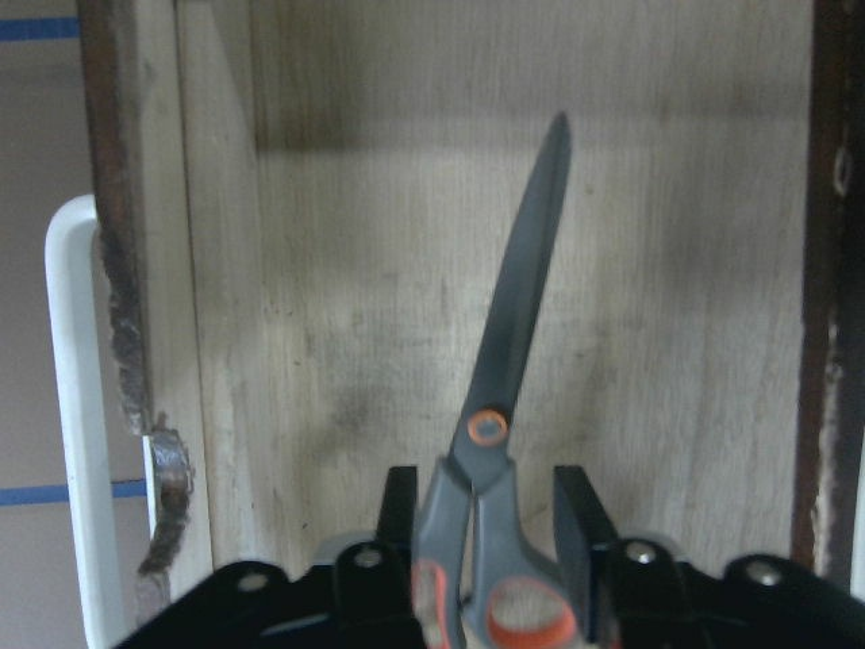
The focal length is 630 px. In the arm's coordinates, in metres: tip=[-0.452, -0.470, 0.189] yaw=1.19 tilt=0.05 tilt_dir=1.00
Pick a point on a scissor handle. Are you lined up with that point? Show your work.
Scissor handle: at (508, 564)
Going straight down, the gripper lands at: (477, 523)
Gap right in the picture ≈ 0.012 m
Gap up in the picture ≈ -0.021 m
Picture right, in the arm's axes = (cos(yaw), sin(yaw)) = (cos(1.19), sin(1.19)) = (0.372, 0.928)
Picture up, in the arm's axes = (-sin(yaw), cos(yaw)) = (-0.928, 0.372)
Move = gap right · picture right + gap up · picture up = 0.012 · (0.372, 0.928) + (-0.021) · (-0.928, 0.372) = (0.024, 0.003) m
Goal = tip + move = (-0.452, -0.470) + (0.024, 0.003) = (-0.428, -0.467) m
Length of the move = √(0.024² + 0.003²) = 0.024 m
Lined up (within 0.02 m)? 0.024 ≥ 0.02, so no
